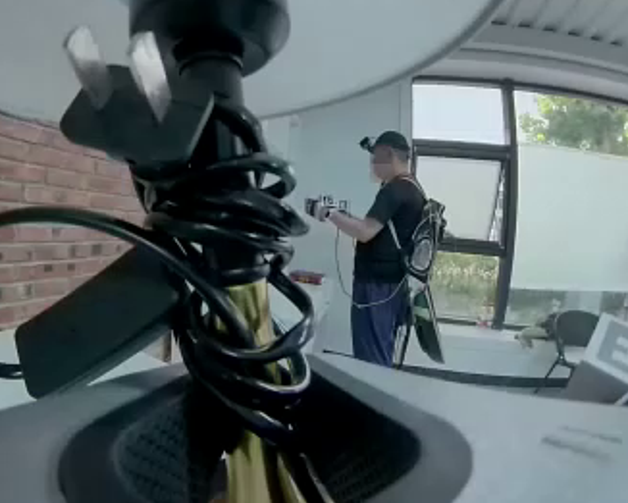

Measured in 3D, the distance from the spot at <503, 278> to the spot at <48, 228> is 9.8 ft.
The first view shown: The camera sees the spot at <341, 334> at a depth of 7.8 ft.
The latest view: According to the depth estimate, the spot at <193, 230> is 0.3 ft from the camera.
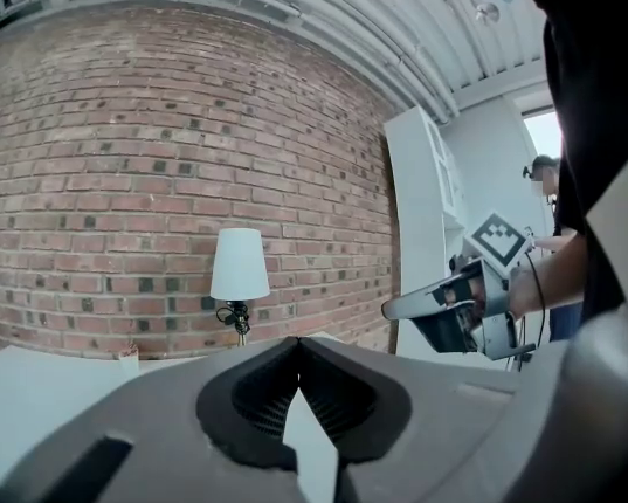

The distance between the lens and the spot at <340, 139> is 2.7 ft.
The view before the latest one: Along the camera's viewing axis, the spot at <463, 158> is 7.8 ft out.
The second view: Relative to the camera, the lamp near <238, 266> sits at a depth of 1.3 ft.
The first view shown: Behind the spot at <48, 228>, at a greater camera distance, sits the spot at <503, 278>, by 5.6 ft.
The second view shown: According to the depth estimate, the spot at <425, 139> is 2.7 ft from the camera.
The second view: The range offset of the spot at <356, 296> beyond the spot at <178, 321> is 1.4 ft.
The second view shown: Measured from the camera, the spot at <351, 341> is 2.7 ft away.
